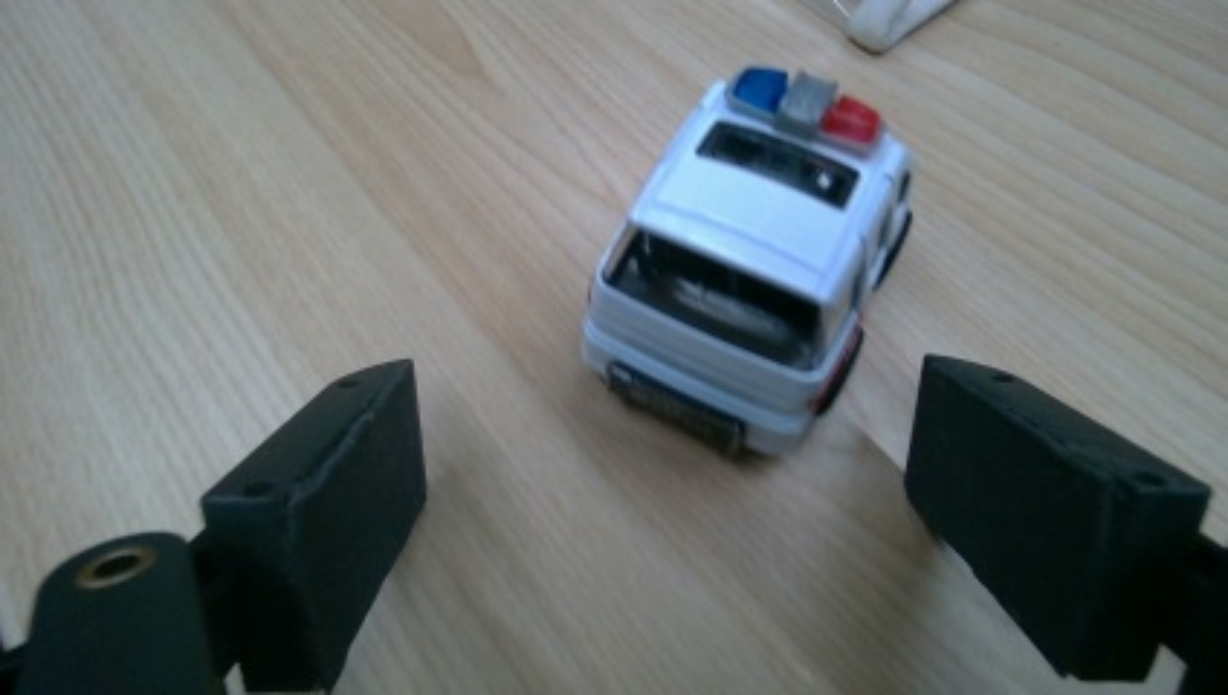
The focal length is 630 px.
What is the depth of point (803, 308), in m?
0.082
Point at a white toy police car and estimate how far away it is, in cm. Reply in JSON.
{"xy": [742, 267], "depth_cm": 7.8}
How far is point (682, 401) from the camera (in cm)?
9.4
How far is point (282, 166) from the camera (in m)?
0.135
